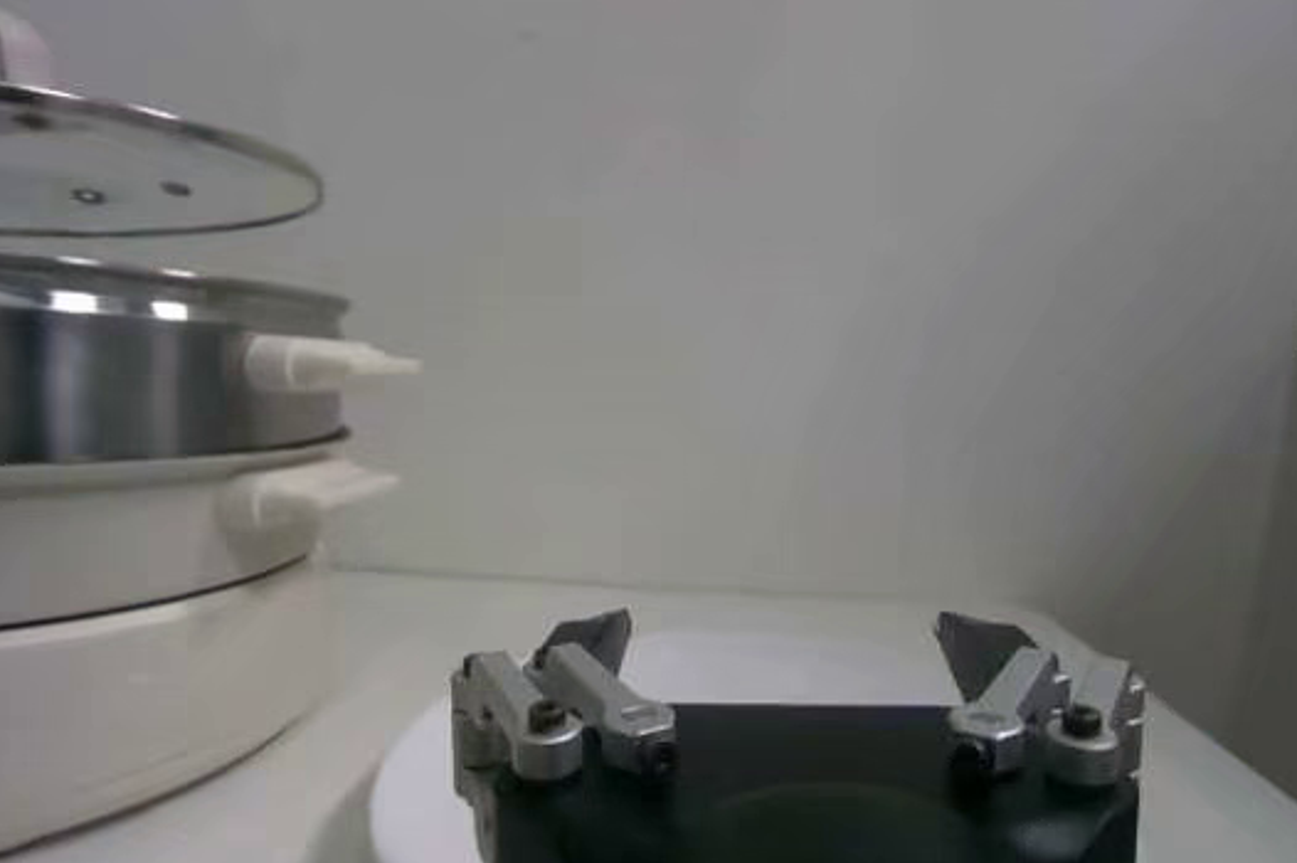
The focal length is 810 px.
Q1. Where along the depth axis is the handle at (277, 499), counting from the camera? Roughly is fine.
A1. That's 34 cm.

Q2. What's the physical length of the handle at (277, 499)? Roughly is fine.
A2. That's around 9 cm.

